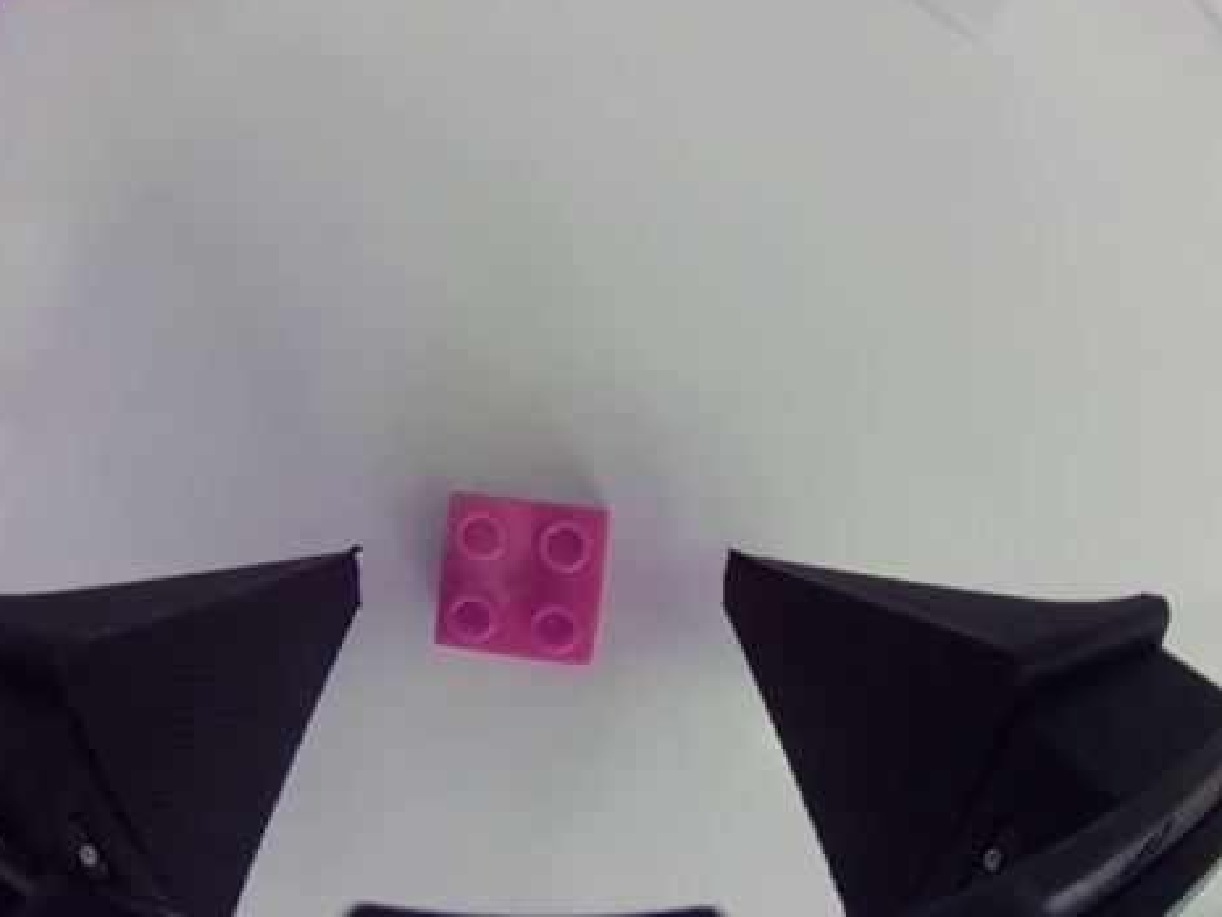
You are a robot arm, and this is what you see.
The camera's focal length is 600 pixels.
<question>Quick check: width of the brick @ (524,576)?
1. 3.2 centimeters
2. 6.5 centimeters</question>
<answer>1. 3.2 centimeters</answer>
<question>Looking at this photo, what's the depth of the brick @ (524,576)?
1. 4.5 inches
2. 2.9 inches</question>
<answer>1. 4.5 inches</answer>
